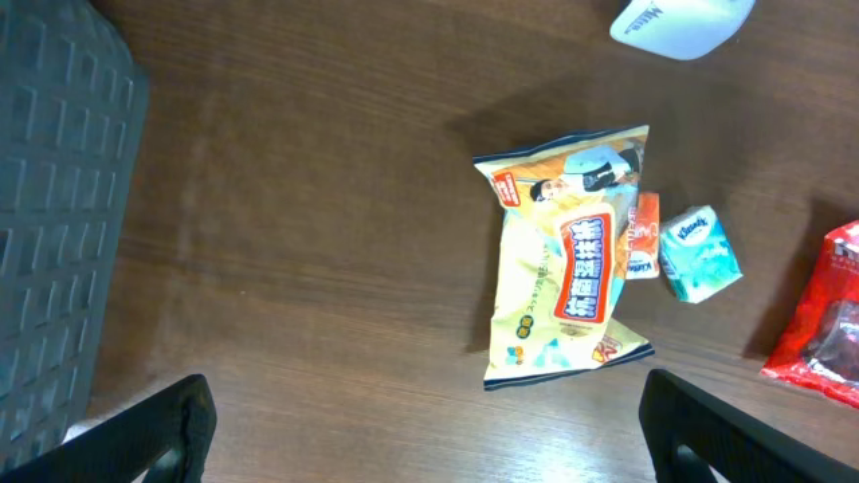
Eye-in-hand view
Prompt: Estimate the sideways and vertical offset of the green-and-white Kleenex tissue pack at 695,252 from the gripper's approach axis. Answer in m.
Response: right 0.231 m, then down 0.102 m

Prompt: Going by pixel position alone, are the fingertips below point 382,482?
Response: no

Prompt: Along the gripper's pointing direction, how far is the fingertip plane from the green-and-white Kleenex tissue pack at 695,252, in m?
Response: 0.266 m

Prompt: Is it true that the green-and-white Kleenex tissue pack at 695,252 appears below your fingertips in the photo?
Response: no

